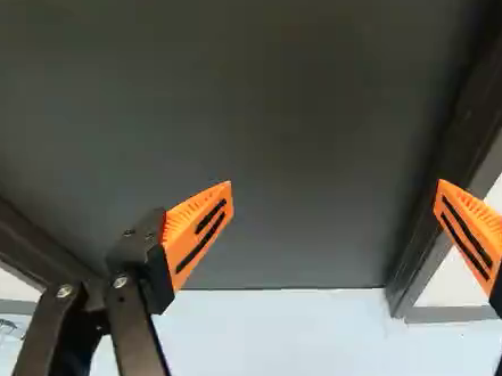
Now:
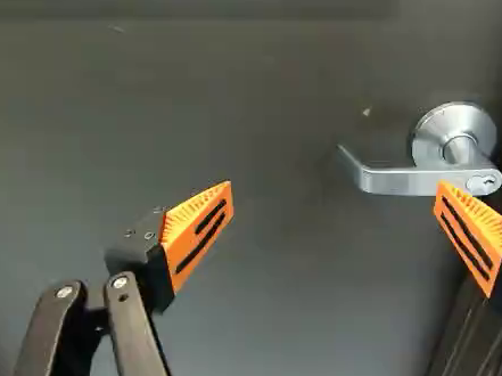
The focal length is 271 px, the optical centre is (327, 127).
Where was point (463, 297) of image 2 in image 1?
[462, 106]
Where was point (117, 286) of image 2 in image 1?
on the gripper
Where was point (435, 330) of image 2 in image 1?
[430, 150]
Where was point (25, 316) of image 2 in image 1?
[46, 138]
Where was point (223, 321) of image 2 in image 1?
[235, 138]
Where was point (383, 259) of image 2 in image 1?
[387, 63]
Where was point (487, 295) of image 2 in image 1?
on the gripper
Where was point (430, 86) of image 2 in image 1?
out of view
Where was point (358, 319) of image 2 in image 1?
[359, 136]
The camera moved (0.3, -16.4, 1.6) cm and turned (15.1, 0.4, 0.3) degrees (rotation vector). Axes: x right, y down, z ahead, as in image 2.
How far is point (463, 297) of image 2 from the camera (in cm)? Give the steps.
In image 1: (462, 106)
Lens distortion: small
Without the rotation = (462, 106) rotated by (-15.1, -0.4, -0.3) degrees = (462, 177)
Shift in y = 177 - 297 = -120 px
Pixels from centre = 177 - 127 = 50 px
Depth = (focal length * move down - pixels from centre * move ahead) / shift = (271 * (-16.4) - 50 * 1.6) / (-120) = (-4444.4 - 80) / (-120) = -4524.4 / (-120) = 37.7 cm
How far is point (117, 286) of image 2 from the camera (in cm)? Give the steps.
In image 1: it moves with the camera, so can't triangulate
Estimated depth ~ 10.0 cm
